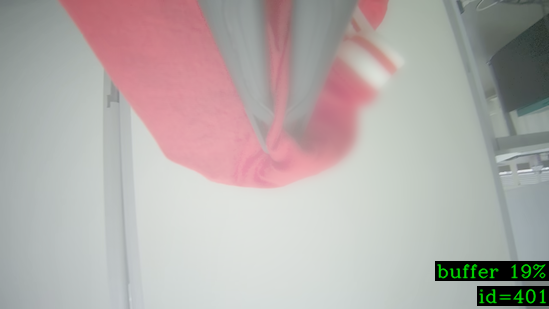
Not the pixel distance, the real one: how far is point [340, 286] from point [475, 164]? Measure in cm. 50.6 centimeters
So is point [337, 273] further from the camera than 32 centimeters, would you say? Yes
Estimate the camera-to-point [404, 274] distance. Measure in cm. 50.8 centimeters
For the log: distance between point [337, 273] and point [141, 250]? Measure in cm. 46.6 centimeters
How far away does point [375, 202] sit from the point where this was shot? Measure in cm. 53.4 centimeters
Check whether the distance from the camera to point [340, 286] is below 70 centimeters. Yes
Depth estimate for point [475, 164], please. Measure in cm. 56.9 centimeters
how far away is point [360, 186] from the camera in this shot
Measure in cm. 53.9 centimeters
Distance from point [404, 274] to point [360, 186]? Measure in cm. 24.2 centimeters
